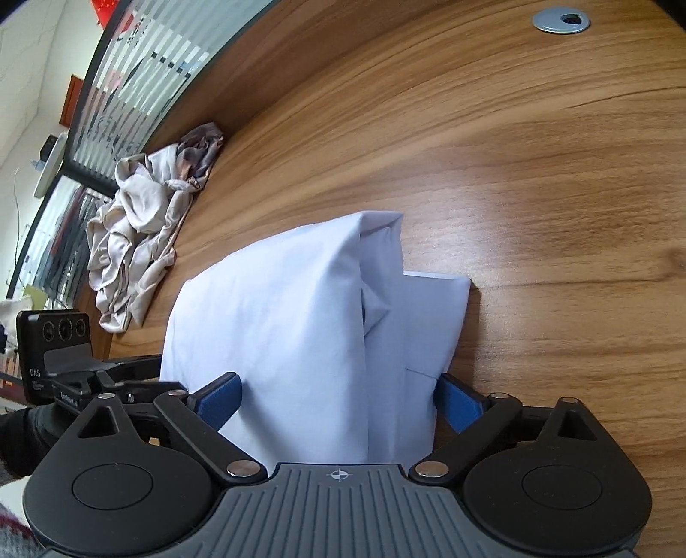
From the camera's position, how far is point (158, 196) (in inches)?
21.50

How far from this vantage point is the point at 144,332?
523 millimetres

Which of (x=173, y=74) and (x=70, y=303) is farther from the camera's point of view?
(x=70, y=303)

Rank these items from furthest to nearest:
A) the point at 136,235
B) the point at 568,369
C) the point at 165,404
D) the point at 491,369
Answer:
the point at 136,235 > the point at 491,369 > the point at 568,369 > the point at 165,404

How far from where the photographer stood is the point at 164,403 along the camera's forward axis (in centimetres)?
7.6

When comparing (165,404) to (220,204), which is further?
(220,204)

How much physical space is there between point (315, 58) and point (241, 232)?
0.300 meters

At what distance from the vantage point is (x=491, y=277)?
0.518 ft

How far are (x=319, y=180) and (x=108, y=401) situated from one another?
26.9 cm

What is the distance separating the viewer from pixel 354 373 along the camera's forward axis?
0.099 m

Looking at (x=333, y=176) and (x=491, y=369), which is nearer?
(x=491, y=369)

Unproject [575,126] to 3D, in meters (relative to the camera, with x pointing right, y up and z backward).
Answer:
(0.149, 0.106, -0.140)

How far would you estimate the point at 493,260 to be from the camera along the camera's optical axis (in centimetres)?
16.0

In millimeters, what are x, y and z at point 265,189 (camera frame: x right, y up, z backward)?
(-89, 128, -365)

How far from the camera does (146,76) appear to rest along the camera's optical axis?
0.419 m

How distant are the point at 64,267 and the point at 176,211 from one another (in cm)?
50.0

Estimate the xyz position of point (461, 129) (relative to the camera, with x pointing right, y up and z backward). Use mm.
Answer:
(90, 122, -201)

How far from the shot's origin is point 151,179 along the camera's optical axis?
559 mm

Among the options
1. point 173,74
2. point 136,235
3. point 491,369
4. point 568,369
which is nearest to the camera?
point 568,369

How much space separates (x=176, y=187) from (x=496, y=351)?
1.943 feet

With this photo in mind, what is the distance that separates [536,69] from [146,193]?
67.2 cm

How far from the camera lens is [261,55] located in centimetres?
38.9

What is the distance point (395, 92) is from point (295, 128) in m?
0.159
